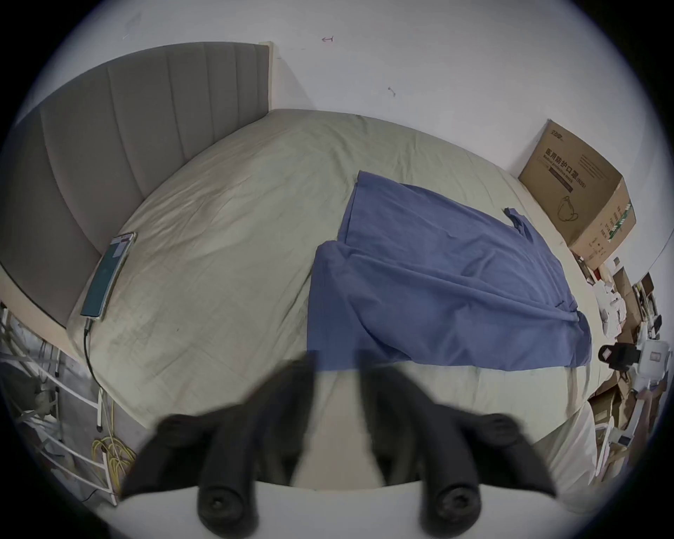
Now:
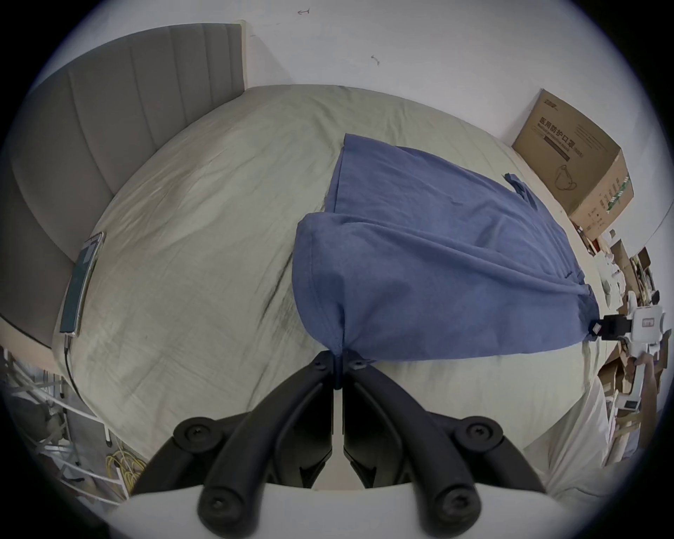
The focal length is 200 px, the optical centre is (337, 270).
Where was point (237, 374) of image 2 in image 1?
[257, 365]
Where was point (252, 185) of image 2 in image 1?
[277, 213]
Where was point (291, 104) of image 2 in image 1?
[312, 134]
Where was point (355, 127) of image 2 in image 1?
[368, 163]
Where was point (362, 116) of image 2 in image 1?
[376, 151]
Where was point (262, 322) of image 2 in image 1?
[281, 326]
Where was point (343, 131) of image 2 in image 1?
[357, 167]
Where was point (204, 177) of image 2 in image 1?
[234, 198]
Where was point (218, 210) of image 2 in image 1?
[248, 230]
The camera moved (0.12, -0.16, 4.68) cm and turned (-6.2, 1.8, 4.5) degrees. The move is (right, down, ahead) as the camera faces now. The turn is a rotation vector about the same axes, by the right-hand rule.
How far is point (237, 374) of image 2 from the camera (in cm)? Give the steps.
Match in image 1: (257, 365)
Lens distortion: too large to triangulate
Estimated depth ~ 12.4 cm
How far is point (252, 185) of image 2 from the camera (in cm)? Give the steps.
Match in image 1: (277, 213)
Lens distortion: too large to triangulate
Estimated depth ~ 22.5 cm
